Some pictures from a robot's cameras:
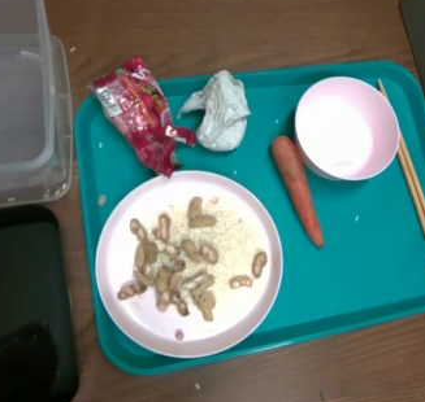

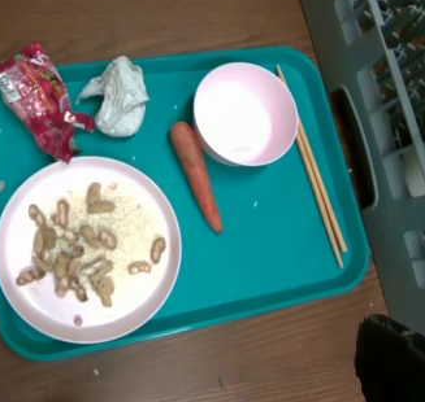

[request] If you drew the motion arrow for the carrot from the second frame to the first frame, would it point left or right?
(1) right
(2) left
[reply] (1) right
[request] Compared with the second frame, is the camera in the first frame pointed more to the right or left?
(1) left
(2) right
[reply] (1) left
